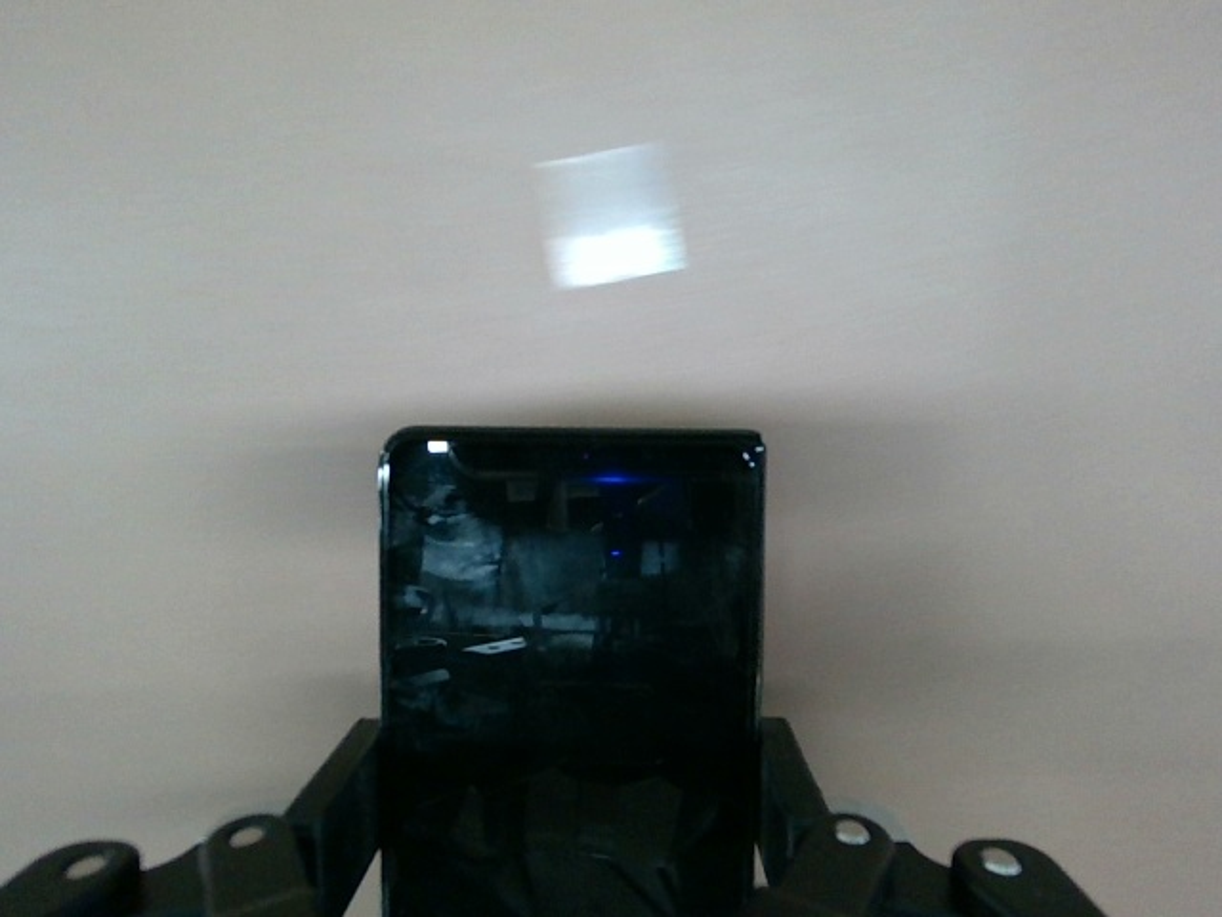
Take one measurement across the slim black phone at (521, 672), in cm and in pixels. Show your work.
Real size ≈ 6.8 cm
Edges: (382, 672), (758, 672)
Size in the image = 758 − 382 = 376 px
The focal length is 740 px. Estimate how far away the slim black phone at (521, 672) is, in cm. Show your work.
Depth = focal length × real size ÷ size in the image = 740 × 6.8 ÷ 376 = 13.4 cm
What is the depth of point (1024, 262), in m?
0.168
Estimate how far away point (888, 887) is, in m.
0.099
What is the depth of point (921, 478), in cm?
17.7
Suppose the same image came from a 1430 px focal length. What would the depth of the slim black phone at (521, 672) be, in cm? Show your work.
Depth = focal length × real size ÷ size in the image = 1430 × 6.8 ÷ 376 = 25.9 cm
